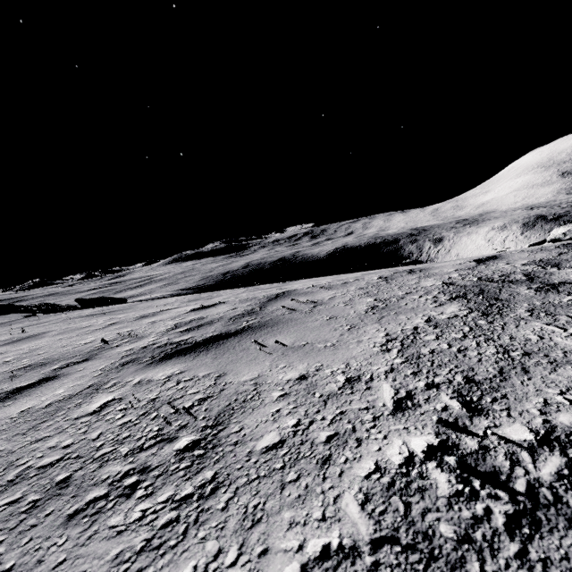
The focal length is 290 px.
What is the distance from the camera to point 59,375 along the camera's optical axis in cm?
236

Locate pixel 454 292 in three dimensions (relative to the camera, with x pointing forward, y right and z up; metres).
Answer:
(2.62, 1.55, -0.06)

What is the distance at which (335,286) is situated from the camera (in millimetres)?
4082

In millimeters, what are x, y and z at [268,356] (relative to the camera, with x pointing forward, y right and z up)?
(1932, -118, -474)

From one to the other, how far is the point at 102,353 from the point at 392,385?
2747 millimetres

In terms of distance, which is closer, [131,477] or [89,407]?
[131,477]

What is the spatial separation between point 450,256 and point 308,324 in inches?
3126

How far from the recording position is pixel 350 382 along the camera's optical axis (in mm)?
1398

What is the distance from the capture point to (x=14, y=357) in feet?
10.8

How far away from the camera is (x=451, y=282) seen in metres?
3.02

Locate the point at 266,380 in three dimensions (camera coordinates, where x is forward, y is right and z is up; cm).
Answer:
(158, -11, -52)

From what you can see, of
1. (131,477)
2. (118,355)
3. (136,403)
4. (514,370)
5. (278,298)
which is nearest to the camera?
(131,477)

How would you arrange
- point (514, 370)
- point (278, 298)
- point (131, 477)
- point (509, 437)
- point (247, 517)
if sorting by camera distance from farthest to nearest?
1. point (278, 298)
2. point (514, 370)
3. point (131, 477)
4. point (509, 437)
5. point (247, 517)

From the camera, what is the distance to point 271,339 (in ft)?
7.47

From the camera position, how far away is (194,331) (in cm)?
301

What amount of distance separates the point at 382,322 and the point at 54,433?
2094 millimetres

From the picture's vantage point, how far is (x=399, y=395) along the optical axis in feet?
3.99

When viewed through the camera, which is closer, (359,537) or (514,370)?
(359,537)

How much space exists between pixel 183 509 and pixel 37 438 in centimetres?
109

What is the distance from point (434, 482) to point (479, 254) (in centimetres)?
7715

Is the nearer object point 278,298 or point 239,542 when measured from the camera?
point 239,542

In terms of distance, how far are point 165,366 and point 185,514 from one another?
4.58ft

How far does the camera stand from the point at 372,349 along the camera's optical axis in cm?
174
